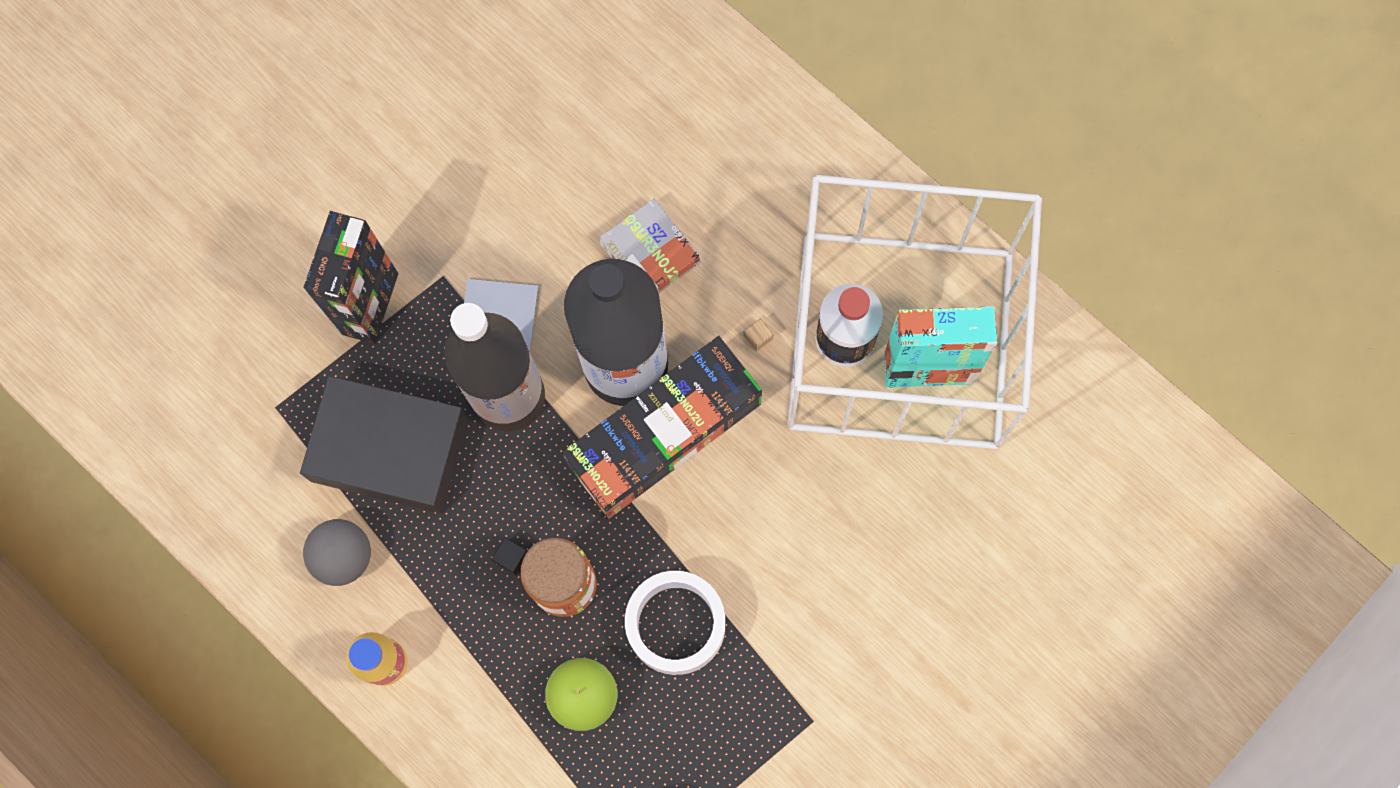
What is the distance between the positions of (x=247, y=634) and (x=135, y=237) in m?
0.708

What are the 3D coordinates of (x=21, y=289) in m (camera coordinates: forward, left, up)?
(1.910, 0.714, 0.110)

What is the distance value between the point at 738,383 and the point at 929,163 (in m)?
0.874

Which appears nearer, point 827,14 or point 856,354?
point 856,354

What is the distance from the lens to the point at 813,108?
1.941 meters

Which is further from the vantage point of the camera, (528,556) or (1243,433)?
(1243,433)

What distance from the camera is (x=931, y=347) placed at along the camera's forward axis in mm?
1711

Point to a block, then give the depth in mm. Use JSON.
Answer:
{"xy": [758, 334], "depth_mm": 1864}

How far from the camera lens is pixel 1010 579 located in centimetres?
182.7

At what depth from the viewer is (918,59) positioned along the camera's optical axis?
2600mm

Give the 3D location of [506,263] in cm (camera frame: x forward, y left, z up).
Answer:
(190.8, 20.3, 13.7)

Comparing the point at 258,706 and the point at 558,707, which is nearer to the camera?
the point at 558,707

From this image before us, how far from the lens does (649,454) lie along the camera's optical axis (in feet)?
5.864

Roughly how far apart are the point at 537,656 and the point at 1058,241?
1090 millimetres

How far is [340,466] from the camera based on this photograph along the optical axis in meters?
1.807

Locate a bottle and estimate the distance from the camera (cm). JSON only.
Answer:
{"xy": [376, 659], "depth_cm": 171.9}

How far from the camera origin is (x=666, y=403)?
179.8cm

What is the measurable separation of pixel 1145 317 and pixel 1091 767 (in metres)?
0.897

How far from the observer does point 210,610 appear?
244.1 centimetres
